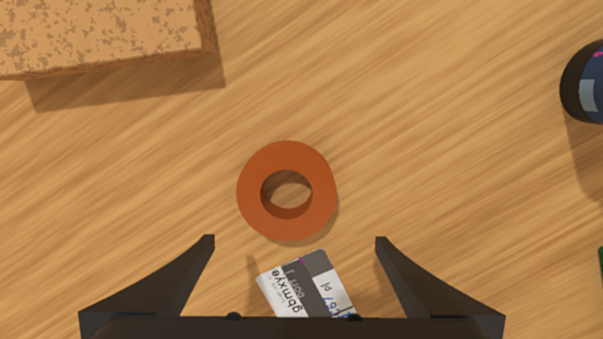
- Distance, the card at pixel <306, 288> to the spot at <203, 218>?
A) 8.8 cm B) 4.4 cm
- A)
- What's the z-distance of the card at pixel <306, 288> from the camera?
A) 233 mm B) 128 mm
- A)
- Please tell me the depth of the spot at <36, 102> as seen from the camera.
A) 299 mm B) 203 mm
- B)
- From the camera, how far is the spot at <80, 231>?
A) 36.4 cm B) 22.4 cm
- B)
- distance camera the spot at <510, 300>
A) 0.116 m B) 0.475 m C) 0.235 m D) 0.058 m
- C)
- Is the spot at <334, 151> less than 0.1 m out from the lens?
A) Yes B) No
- B)
